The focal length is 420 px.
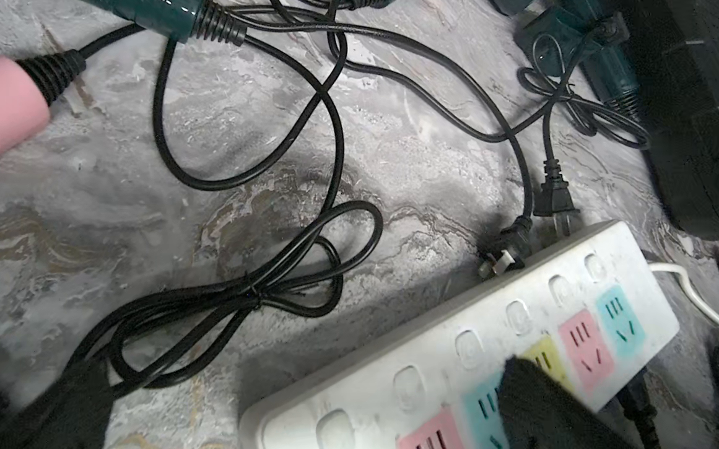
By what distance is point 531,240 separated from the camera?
326 mm

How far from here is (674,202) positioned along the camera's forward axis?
0.419m

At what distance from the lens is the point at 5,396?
15.0 cm

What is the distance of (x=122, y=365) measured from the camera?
165 mm

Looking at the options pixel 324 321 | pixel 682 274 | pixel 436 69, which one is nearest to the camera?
pixel 324 321

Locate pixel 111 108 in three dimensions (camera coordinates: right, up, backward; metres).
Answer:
(-0.125, 0.054, -0.189)

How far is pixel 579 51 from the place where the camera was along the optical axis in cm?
36.2

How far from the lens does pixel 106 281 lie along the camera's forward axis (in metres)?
0.175

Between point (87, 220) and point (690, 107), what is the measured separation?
0.487 m

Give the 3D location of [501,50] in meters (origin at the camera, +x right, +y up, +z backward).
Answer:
(0.127, 0.150, -0.377)

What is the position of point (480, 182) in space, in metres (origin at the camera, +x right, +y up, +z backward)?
(0.086, 0.032, -0.316)

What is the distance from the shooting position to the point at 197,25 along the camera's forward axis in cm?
19.0

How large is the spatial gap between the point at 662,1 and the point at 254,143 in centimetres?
43.7

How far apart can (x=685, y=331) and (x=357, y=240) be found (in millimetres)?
304

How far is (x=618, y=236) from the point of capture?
0.325 m

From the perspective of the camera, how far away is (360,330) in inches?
9.27

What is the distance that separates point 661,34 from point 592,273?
0.276 metres

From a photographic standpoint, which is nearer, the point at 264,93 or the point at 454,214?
the point at 264,93

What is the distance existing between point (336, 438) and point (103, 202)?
5.48 inches

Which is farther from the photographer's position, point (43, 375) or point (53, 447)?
point (43, 375)

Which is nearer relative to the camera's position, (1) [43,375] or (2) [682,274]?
(1) [43,375]

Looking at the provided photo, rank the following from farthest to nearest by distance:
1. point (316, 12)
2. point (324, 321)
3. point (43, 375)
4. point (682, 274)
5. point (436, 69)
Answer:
1. point (682, 274)
2. point (436, 69)
3. point (316, 12)
4. point (324, 321)
5. point (43, 375)

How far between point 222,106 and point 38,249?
10.9 cm
